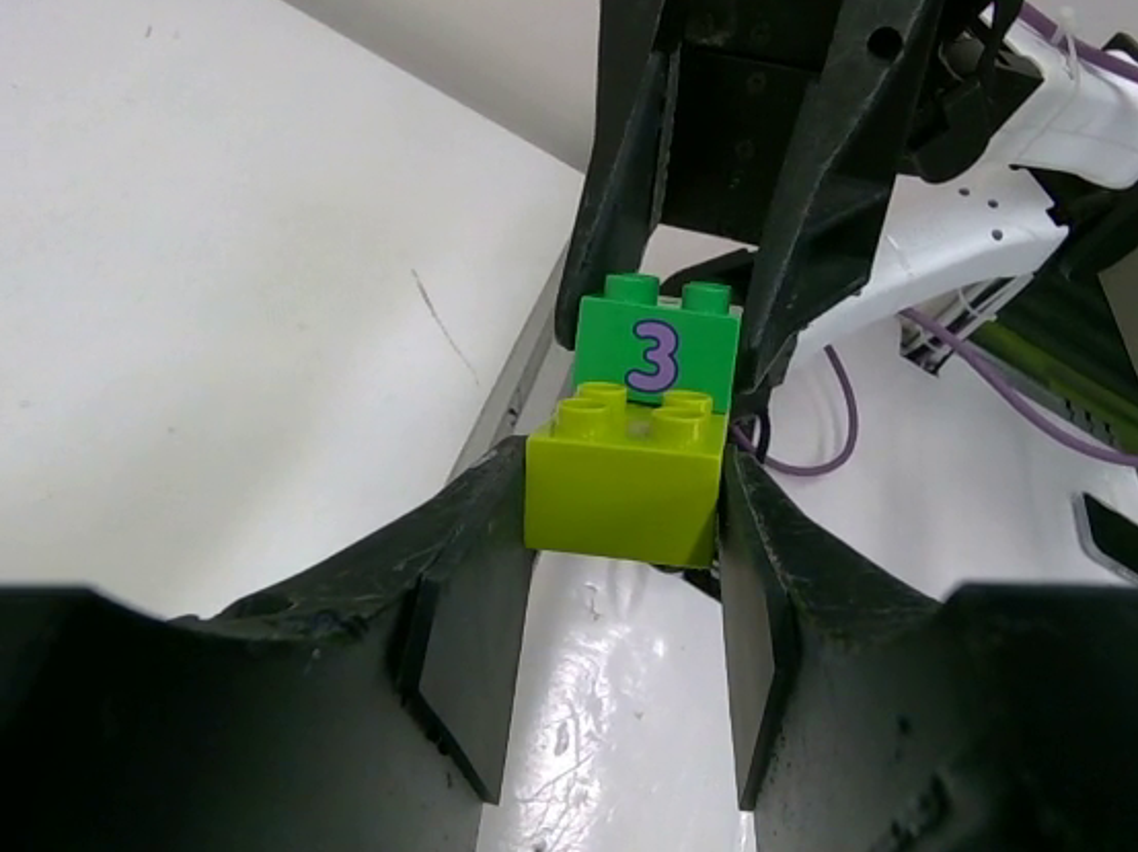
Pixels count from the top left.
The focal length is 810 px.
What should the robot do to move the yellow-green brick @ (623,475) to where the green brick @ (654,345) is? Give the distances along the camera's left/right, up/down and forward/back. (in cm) right 0.5, up 2.2, forward 2.8
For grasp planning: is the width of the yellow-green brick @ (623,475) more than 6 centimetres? No.
